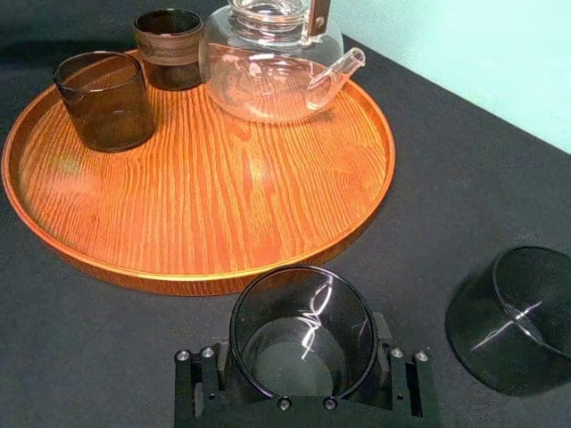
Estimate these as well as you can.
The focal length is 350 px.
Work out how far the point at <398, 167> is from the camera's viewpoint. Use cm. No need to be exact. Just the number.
32

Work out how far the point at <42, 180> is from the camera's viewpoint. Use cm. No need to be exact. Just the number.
27

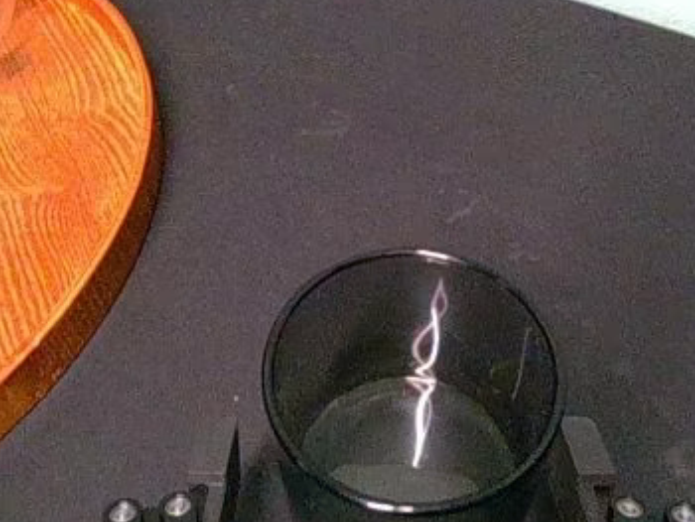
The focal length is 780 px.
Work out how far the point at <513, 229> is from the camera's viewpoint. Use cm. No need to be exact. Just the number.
27

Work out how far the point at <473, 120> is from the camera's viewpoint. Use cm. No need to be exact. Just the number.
31

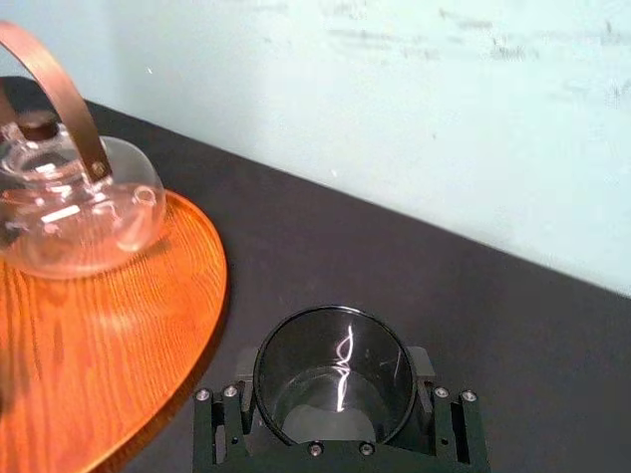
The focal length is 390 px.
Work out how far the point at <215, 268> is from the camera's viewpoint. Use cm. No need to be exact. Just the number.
34

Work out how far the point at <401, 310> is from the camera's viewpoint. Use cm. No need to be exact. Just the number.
31

